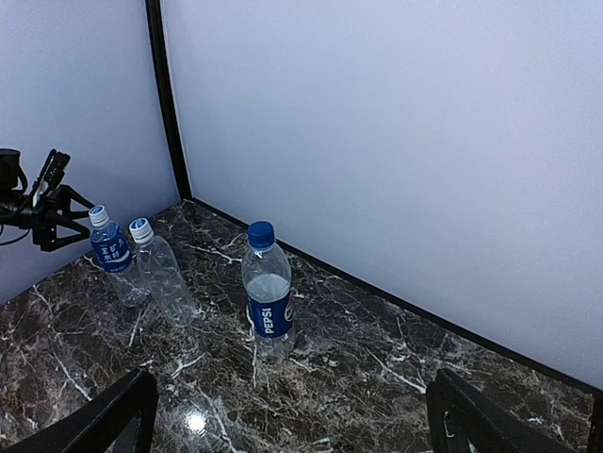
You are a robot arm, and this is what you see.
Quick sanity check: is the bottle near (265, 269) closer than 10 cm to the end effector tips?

No.

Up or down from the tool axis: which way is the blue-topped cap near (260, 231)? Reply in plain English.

In the gripper's own frame, the vertical direction toward the blue-topped cap near (260, 231) is down.

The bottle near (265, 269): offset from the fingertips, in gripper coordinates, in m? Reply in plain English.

Measured from the fingertips in the gripper's own frame, the bottle near (265, 269) lies 0.033 m left, 0.119 m down and 0.256 m forward.

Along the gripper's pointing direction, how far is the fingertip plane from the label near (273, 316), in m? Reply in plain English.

Depth-wise, along the approach, the label near (273, 316) lies in front of the fingers by 0.261 m.

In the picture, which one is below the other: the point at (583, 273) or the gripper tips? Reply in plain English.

The gripper tips appear below the point at (583, 273) in the picture.

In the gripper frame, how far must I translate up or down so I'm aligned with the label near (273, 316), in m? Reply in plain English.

The TCP, moving up or down in the gripper's own frame to center on the label near (273, 316), needs to go 0.196 m down.

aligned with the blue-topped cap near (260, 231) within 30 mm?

No.

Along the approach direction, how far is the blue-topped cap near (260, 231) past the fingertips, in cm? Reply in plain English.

The approach depth from the fingertips to the blue-topped cap near (260, 231) is about 26.1 cm.

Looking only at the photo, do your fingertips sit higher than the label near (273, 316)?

No.

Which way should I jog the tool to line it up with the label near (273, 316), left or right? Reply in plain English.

Compared with the jaws, the label near (273, 316) is off to the left.

